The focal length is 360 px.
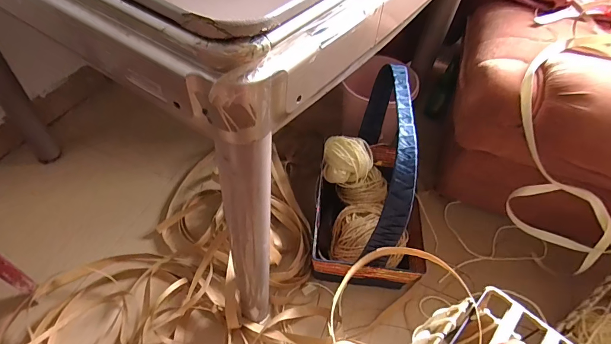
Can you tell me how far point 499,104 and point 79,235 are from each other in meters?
1.132

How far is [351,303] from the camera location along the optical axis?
3.050 feet

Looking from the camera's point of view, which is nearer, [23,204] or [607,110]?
[607,110]

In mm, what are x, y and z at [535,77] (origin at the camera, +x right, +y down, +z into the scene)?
(488, -200, 768)

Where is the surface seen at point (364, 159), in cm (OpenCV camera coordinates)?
(16.7, -3.6, 102.4)

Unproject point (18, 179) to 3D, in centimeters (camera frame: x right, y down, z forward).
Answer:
(-88.1, 2.3, 111.2)

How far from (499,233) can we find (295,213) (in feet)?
2.063

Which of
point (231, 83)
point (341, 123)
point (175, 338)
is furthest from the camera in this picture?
point (341, 123)

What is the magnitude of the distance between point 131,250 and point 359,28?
86.3 centimetres

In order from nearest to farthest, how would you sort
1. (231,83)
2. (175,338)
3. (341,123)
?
(231,83) → (175,338) → (341,123)

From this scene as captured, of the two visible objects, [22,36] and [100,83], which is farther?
[100,83]

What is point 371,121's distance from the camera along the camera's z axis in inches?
41.82

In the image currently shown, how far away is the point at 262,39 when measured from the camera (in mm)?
309

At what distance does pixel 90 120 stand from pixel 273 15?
1.218 meters

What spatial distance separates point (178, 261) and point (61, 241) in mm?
347

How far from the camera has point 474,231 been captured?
44.77 inches

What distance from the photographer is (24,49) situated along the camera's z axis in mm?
1106

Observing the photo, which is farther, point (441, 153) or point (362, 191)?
point (441, 153)

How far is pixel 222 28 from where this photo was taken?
287 millimetres

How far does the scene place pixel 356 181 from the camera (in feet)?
3.465

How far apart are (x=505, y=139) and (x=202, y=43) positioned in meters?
0.740

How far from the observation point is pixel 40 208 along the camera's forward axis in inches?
41.85

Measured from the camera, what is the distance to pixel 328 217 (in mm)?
1046
